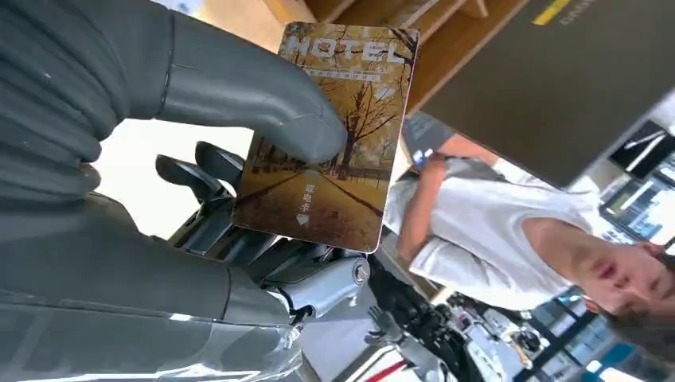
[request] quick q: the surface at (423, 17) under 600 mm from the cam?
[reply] yes
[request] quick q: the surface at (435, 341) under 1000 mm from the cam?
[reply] no
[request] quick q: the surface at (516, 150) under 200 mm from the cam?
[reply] no
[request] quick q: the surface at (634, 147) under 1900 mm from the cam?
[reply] no
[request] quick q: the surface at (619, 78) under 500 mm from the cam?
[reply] yes
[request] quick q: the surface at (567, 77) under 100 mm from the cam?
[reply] no
